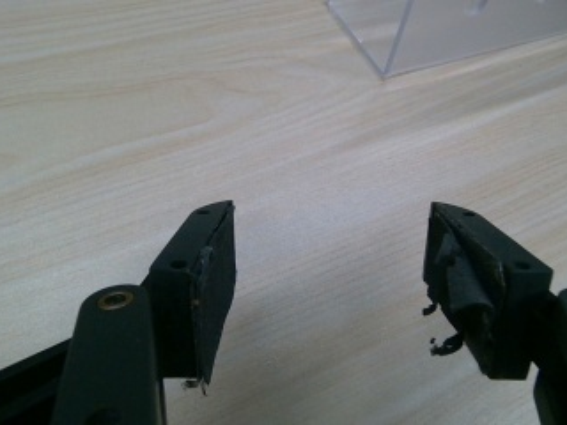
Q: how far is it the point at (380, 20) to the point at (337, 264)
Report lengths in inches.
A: Approximately 5.6 inches
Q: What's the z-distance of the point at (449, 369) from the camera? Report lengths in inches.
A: Approximately 4.5 inches
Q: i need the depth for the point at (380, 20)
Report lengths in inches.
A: Approximately 7.9 inches
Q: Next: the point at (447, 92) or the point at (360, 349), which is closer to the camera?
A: The point at (360, 349)
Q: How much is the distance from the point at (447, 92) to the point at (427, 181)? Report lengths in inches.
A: Approximately 2.2 inches
